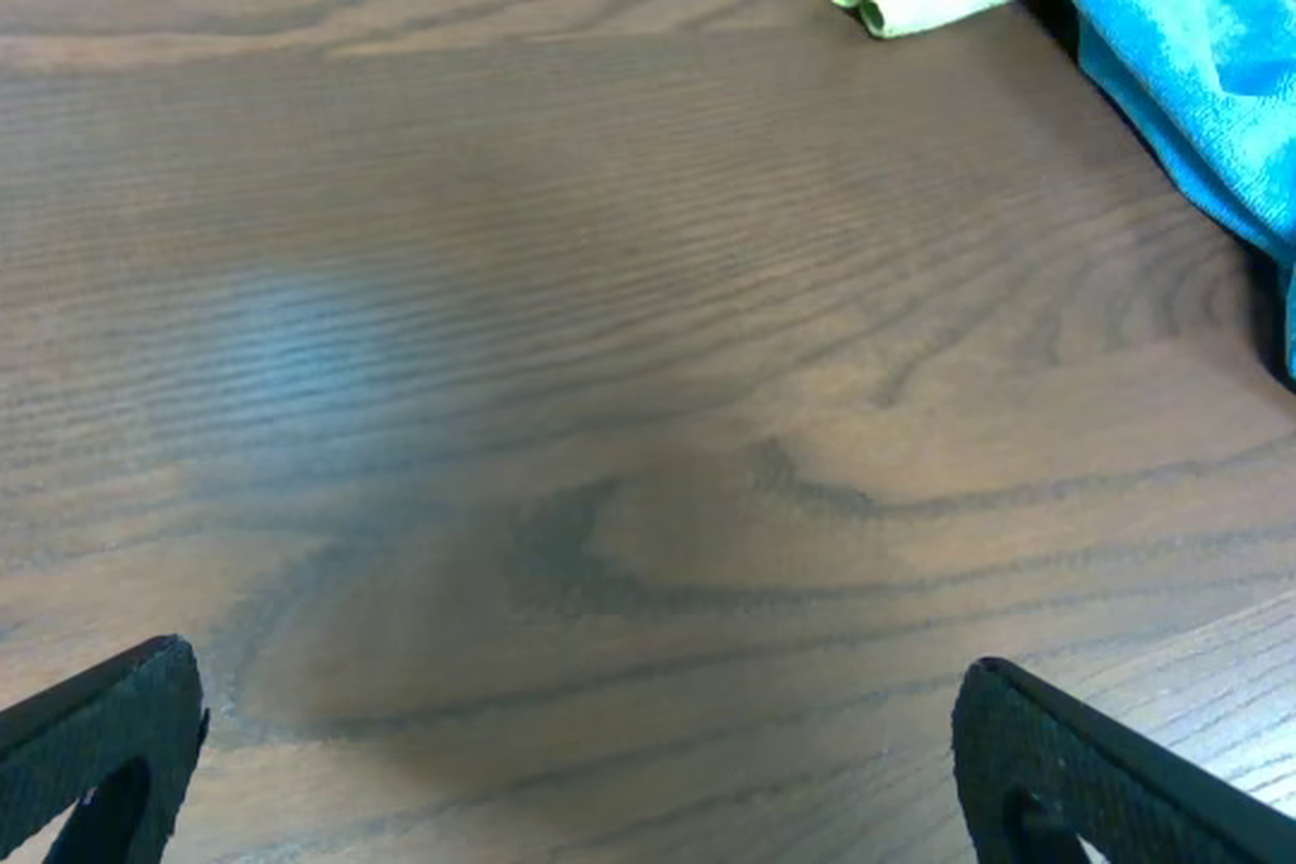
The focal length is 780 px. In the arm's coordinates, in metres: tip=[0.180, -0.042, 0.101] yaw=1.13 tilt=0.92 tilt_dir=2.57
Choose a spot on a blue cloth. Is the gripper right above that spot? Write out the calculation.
Blue cloth: pixel (1218, 70)
Where the gripper would land: (502, 773)
Error right in the image ≈ 0.289 m
Error up in the image ≈ 0.276 m
Image right, in the arm's axes = (cos(yaw), sin(yaw)) = (cos(1.13), sin(1.13)) = (0.427, 0.904)
Image up, in the arm's axes = (-sin(yaw), cos(yaw)) = (-0.904, 0.427)
Move = error right × image right + error up × image up = 0.289 × (0.427, 0.904) + 0.276 × (-0.904, 0.427) = (-0.126, 0.379) m
New position = tip + move = (0.180, -0.042) + (-0.126, 0.379) = (0.054, 0.337) m
Distance to move = √((-0.126)² + 0.379²) = 0.399 m
Lined up (within 0.02 m)? 0.399 ≥ 0.02, so no
